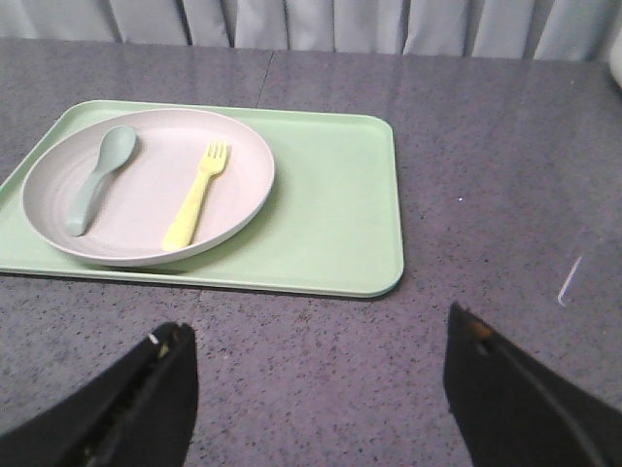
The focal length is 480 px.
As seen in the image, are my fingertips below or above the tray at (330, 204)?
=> The fingertips appear below the tray at (330, 204) in the image.
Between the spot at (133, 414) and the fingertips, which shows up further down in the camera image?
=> In the camera image, the spot at (133, 414) appears further down.
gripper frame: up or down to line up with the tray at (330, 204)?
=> Shift down.
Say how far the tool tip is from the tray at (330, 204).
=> The gap is 34.6 centimeters.
